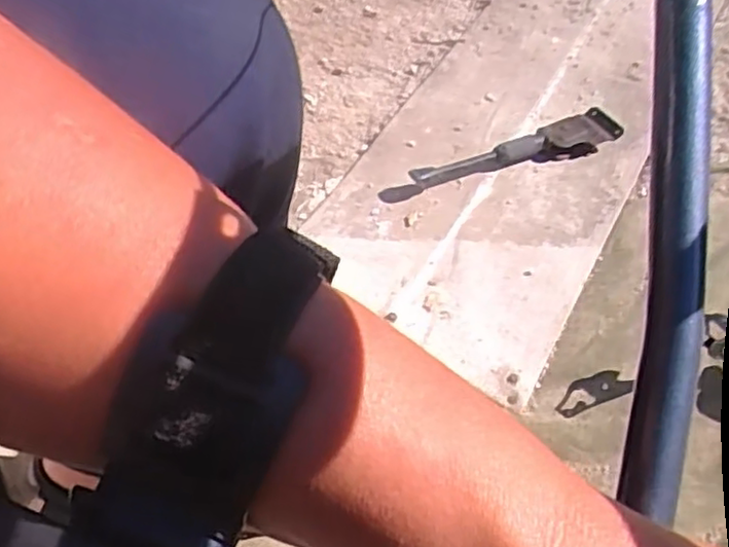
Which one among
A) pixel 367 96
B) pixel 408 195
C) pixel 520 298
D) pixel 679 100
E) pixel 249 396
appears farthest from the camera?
pixel 367 96

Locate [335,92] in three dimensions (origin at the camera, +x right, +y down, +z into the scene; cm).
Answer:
(-3.7, -23.5, 91.0)

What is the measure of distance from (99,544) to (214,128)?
13.8cm

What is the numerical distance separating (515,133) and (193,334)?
716 millimetres

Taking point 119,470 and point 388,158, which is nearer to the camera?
point 119,470

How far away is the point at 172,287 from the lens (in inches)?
6.09

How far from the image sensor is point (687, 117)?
237 millimetres

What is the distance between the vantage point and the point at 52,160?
157 mm

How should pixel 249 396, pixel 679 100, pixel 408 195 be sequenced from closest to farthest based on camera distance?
pixel 249 396, pixel 679 100, pixel 408 195

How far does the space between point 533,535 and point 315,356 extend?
0.058m

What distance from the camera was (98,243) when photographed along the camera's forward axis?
15.3 centimetres

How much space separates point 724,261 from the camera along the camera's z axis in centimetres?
72.9

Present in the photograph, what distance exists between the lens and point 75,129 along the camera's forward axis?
164 mm

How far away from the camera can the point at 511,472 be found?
151 mm

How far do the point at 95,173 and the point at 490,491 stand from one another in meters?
0.112

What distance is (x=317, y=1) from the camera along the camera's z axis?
1.002 m

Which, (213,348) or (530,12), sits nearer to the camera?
(213,348)

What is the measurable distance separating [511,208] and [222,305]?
0.652m

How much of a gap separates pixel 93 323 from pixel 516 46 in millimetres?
864

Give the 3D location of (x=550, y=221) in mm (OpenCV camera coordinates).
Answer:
(201, -56, 759)

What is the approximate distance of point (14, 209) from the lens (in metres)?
0.151

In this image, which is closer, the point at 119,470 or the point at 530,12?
the point at 119,470

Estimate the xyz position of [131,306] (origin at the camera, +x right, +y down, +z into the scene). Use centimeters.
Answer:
(-5.0, 0.7, 15.1)
